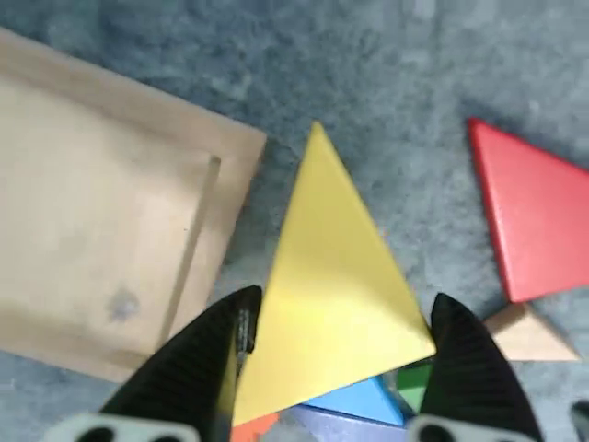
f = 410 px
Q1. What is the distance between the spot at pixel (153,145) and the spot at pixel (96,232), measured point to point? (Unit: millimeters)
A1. 41 millimetres

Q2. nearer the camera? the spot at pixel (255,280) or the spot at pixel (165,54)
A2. the spot at pixel (165,54)

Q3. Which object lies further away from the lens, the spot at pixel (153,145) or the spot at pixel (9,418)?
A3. the spot at pixel (9,418)

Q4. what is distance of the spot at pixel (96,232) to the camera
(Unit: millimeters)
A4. 145 millimetres

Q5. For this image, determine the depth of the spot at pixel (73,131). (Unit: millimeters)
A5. 128 millimetres

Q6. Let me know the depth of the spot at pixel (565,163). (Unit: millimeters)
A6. 121 millimetres

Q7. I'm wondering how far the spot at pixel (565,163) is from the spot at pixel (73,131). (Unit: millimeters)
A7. 148 millimetres

